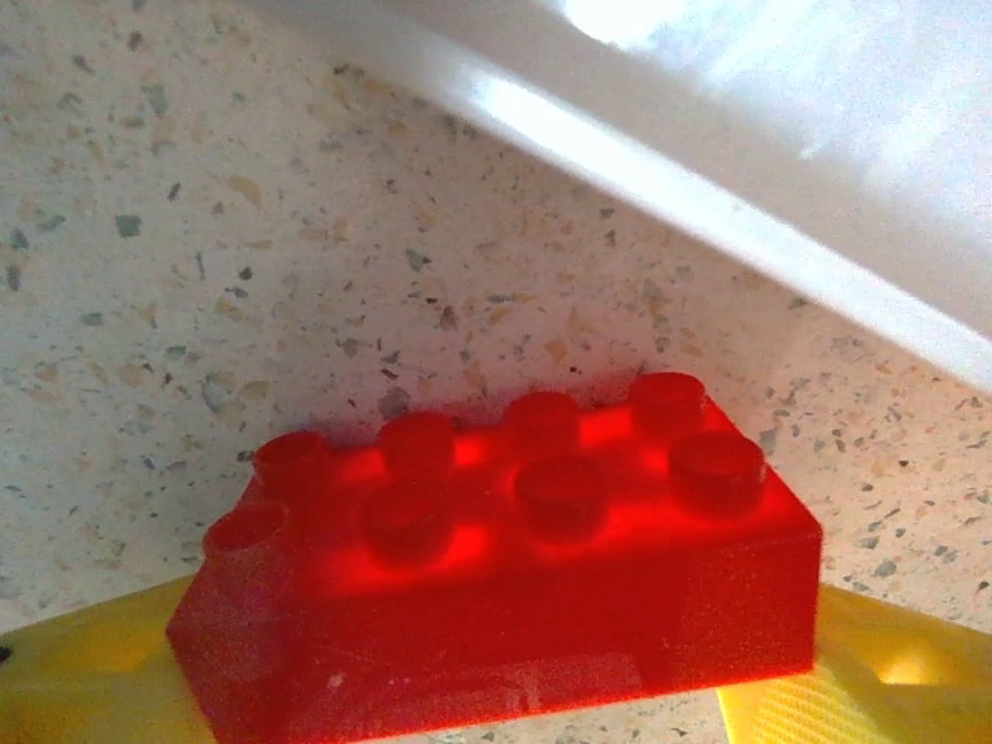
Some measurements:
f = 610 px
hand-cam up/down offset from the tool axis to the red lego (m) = up by 0.030
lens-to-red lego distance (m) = 0.055
